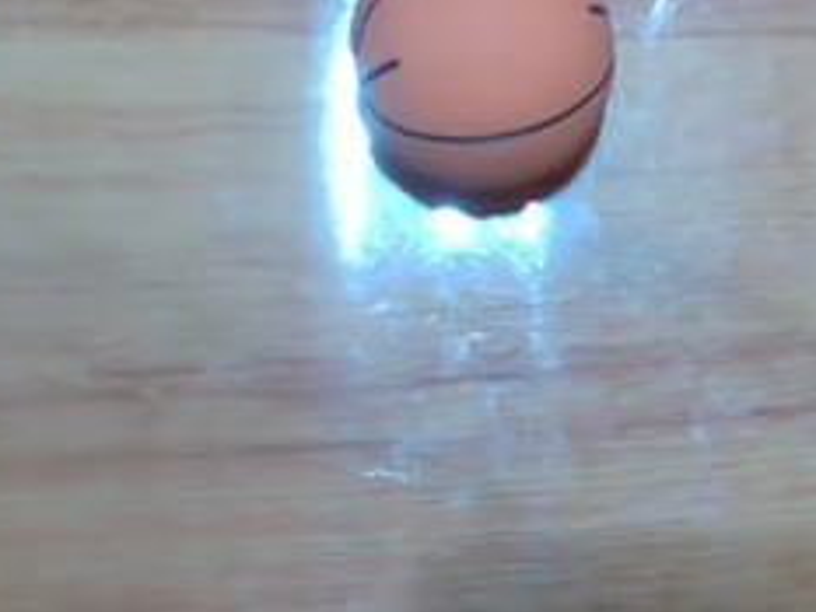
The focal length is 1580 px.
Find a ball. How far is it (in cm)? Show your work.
Position in the image: (478, 29)
Endpoints: (358, 64), (614, 64)
Span in the image = 614 - 358 = 256 px
Actual span ~ 5.6 cm
Distance = focal length * actual span / span in the image = 1580 * 5.6 / 256 = 34.6 cm
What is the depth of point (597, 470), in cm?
39.2
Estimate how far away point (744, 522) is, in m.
0.392
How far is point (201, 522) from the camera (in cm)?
39.1
